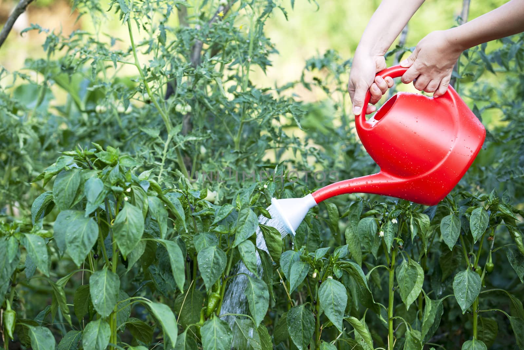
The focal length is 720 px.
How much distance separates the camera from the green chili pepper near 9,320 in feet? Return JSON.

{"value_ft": 3.4}

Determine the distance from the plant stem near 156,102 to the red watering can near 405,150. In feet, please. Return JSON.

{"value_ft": 1.7}

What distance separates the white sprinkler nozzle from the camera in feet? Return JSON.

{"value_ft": 3.9}

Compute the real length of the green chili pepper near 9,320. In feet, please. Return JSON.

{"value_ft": 0.2}

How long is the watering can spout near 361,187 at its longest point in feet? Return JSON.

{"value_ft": 0.5}

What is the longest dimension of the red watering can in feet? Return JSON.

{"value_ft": 1.2}

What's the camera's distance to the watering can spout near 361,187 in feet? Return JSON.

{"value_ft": 4.1}

